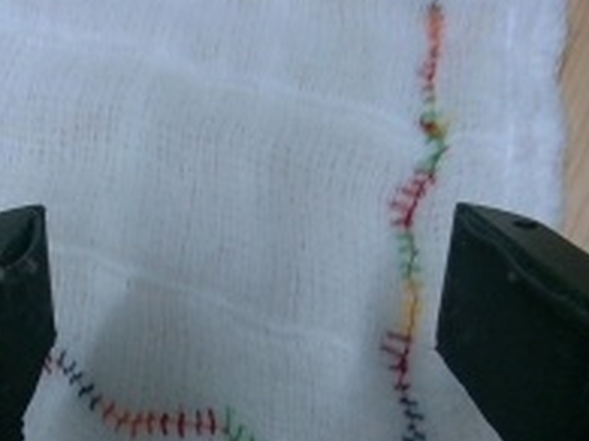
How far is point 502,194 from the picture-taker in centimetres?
12.1

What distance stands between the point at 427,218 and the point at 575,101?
4.9cm

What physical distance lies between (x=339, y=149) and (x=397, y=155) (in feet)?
0.05

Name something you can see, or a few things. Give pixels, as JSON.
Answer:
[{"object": "cloth", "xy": [200, 134]}]

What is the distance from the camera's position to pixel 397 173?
0.13 m

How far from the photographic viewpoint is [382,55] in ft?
0.48

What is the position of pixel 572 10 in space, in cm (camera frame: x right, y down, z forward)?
(5.9, -4.5, 15.4)

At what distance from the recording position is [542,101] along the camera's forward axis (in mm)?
143

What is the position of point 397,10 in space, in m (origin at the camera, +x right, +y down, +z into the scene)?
(0.022, -0.046, 0.153)

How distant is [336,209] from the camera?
0.12 m

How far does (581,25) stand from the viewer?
6.00 inches

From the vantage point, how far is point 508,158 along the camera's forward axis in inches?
5.25

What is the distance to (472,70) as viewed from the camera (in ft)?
0.48

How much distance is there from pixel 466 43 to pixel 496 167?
3.5cm

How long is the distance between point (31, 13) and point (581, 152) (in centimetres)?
12.1
